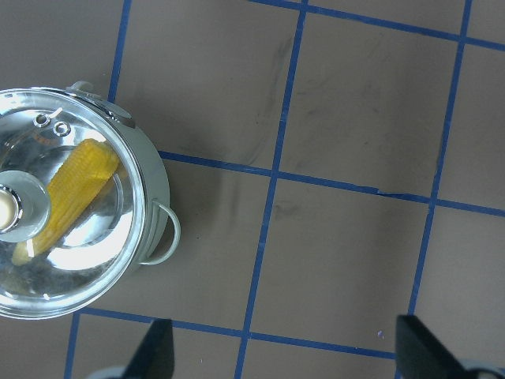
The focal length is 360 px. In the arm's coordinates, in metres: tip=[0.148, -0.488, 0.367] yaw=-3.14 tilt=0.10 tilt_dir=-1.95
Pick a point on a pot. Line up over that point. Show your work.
Pot: pixel (87, 212)
Where the gripper would land: (254, 229)
Error right in the image ≈ -0.202 m
Error up in the image ≈ 0.034 m
Image right, in the arm's axes = (cos(yaw), sin(yaw)) = (cos(-3.14), sin(-3.14)) = (-1.000, -0.002)
Image up, in the arm's axes = (-sin(yaw), cos(yaw)) = (0.002, -1.000)
Move = error right * image right + error up * image up = -0.202 * (-1.000, -0.002) + 0.034 * (0.002, -1.000) = (0.202, -0.034) m
New position = tip + move = (0.148, -0.488) + (0.202, -0.034) = (0.350, -0.522) m
Distance to move = sqrt(0.202^2 + (-0.034)^2) = 0.205 m
Lined up already (within 0.02 m)? 0.205 >= 0.02, so no
